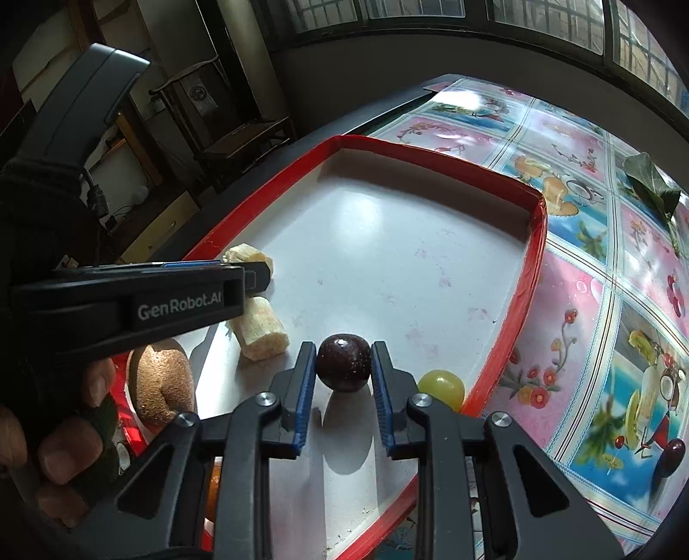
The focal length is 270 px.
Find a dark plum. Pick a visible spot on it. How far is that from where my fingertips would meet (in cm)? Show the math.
Where the fingertips would meet: pixel (343, 357), depth ≈ 12.9 cm
Dark plum: pixel (343, 360), depth ≈ 10.9 cm
Ahead = object depth − fingertip depth = 10.9 − 12.9 = -2.0 cm
Right of the fingertips ≈ 0.0 cm
Down from the fingertips ≈ -0.4 cm
Total distance = √(ahead² + right² + down²) = √((-2.0)² + 0.0² + (-0.4)²) = 2.0 cm
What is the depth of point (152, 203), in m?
1.369
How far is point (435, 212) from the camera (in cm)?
18.7
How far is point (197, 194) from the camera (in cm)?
145.1
